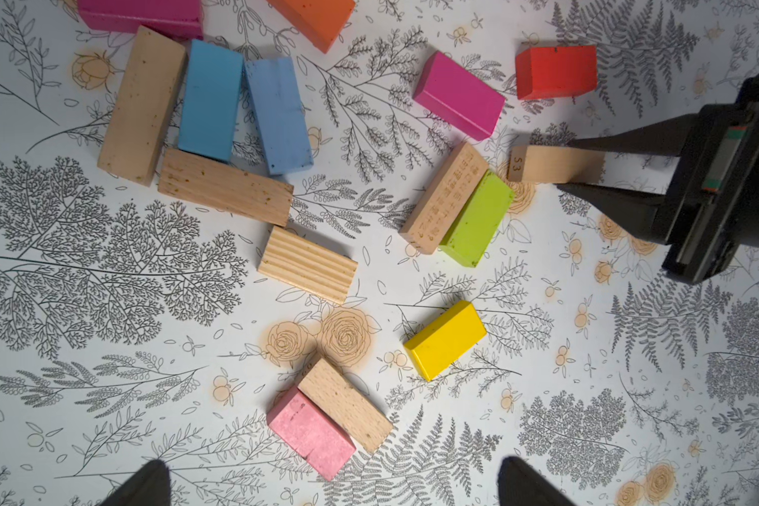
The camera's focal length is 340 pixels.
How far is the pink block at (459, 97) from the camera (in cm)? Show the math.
Actual size: about 6.2 cm
Edge pixels: (422, 73), (496, 122)
Size in the image = sqrt((496 - 422)^2 + (122 - 73)^2) = 89 px
Distance = focal length * actual size / size in the image = 340 * 6.2 / 89 = 23.7 cm
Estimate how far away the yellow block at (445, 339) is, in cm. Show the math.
Actual size: about 5.8 cm
Edge pixels: (414, 364), (477, 315)
Size in the image = sqrt((477 - 414)^2 + (364 - 315)^2) = 80 px
Distance = focal length * actual size / size in the image = 340 * 5.8 / 80 = 24.6 cm
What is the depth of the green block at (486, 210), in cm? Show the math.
Actual size: about 6.3 cm
Edge pixels: (454, 259), (504, 183)
Size in the image = sqrt((504 - 454)^2 + (259 - 183)^2) = 91 px
Distance = focal length * actual size / size in the image = 340 * 6.3 / 91 = 23.5 cm
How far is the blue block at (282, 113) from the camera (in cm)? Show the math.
Actual size: about 2.8 cm
Edge pixels: (256, 119), (302, 110)
Size in the image = sqrt((302 - 256)^2 + (119 - 110)^2) = 47 px
Distance = focal length * actual size / size in the image = 340 * 2.8 / 47 = 20.3 cm
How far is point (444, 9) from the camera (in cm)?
23.6
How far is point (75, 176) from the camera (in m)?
0.19
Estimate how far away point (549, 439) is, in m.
0.30
